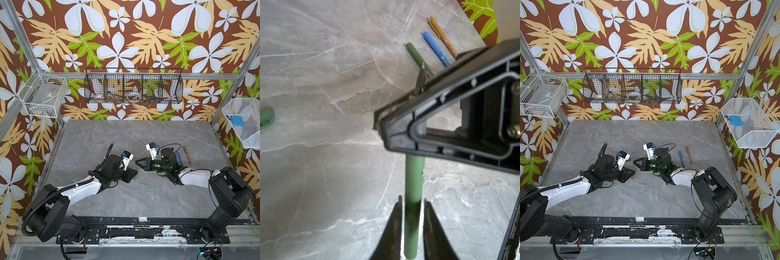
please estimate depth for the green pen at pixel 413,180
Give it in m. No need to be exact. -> 0.09 m
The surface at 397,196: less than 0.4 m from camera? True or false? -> true
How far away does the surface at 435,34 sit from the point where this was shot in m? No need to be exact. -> 0.36 m
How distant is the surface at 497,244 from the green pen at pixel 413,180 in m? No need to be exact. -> 0.27 m
